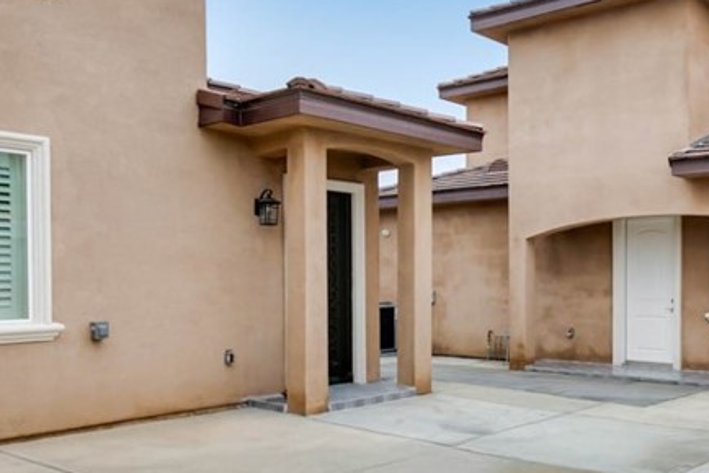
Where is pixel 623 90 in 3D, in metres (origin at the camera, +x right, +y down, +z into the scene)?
(4.18, -2.28, 11.07)

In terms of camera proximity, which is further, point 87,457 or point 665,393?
point 665,393

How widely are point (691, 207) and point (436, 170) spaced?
10239mm

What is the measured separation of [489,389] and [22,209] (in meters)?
5.98

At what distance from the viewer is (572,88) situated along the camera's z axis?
11.8m

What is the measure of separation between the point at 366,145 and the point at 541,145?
4.33 meters

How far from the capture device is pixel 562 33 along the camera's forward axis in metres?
12.0

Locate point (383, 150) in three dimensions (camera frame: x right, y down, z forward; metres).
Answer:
(0.43, -1.04, 9.34)

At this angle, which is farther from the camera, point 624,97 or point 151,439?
point 624,97

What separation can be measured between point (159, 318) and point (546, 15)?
24.8 feet

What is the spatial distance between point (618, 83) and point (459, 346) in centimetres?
609

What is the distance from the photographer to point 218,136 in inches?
358

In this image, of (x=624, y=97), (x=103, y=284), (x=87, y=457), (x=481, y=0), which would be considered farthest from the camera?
(x=481, y=0)

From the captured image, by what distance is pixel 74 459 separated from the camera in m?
6.78

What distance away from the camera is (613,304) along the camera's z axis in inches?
469

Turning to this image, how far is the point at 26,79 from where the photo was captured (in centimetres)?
776

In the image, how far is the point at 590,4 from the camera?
36.7 ft

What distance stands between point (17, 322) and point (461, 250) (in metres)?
8.64

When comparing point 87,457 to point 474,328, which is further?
point 474,328

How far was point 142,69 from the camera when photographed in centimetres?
855

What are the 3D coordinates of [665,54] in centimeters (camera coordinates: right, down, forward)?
(466, -273, 1056)

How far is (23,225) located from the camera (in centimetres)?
774

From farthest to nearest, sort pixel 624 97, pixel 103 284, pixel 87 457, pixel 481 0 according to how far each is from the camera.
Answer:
pixel 481 0 → pixel 624 97 → pixel 103 284 → pixel 87 457
